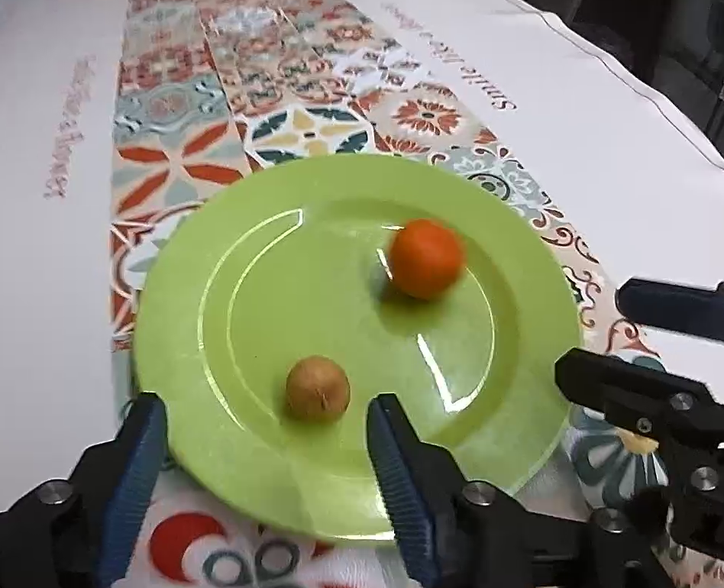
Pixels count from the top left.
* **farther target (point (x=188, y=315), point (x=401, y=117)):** Point (x=401, y=117)
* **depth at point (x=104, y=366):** 0.210 meters
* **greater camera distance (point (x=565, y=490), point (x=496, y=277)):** Point (x=496, y=277)
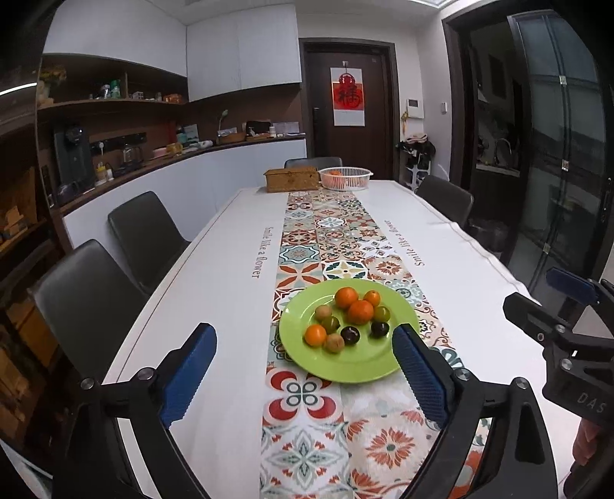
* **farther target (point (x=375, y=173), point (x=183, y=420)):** Point (x=375, y=173)
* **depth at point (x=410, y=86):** 1.733 meters
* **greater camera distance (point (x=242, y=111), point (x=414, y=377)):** Point (x=242, y=111)
